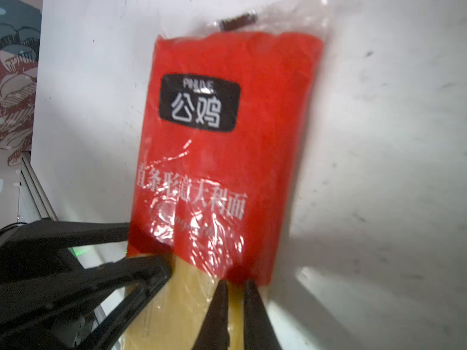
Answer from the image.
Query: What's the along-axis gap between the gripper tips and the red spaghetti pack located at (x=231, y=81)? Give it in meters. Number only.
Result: 0.032
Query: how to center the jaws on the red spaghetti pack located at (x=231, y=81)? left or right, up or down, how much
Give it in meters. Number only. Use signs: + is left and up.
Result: +0.000, +0.082
